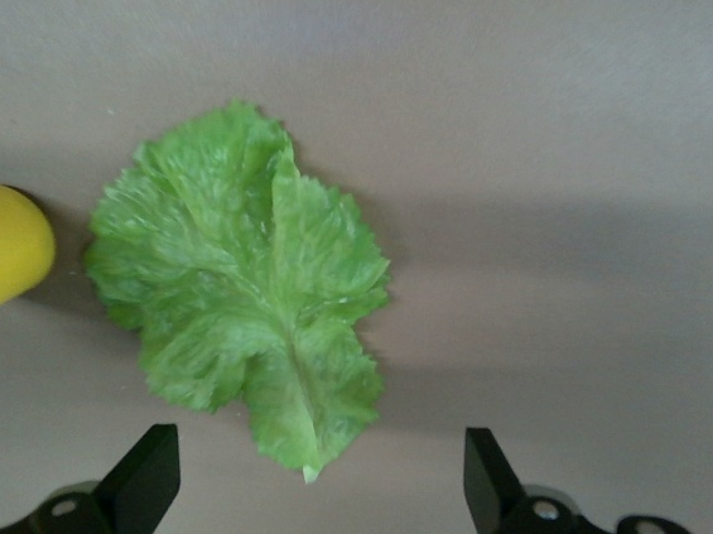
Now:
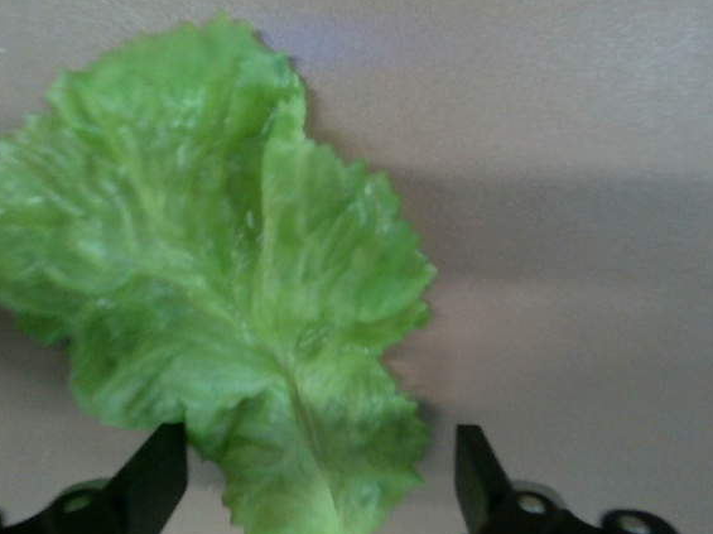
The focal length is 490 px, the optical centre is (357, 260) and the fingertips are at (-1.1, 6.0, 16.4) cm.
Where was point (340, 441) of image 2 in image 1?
[321, 386]
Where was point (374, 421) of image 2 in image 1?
[346, 372]
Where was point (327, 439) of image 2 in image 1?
[313, 384]
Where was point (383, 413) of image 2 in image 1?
[352, 367]
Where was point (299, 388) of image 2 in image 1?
[296, 347]
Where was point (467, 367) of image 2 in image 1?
[413, 336]
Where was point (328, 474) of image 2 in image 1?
[312, 408]
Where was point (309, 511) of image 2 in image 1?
[298, 434]
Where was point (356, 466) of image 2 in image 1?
[332, 404]
